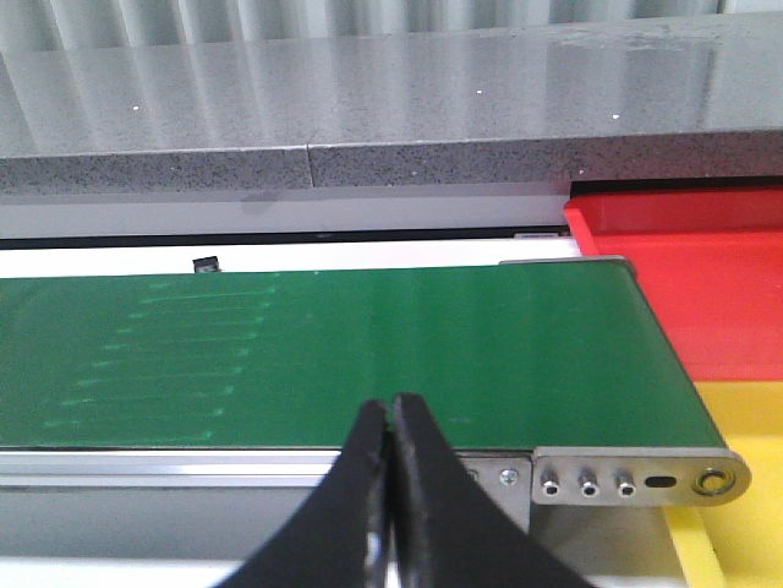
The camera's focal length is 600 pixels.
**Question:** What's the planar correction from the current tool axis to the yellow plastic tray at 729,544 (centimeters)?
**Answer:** right by 14.8 cm; down by 13.3 cm

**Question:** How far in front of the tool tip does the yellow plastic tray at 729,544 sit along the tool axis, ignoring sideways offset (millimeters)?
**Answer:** 114 mm

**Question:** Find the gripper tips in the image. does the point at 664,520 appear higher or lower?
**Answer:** lower

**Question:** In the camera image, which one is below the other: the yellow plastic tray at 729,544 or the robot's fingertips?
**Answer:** the yellow plastic tray at 729,544

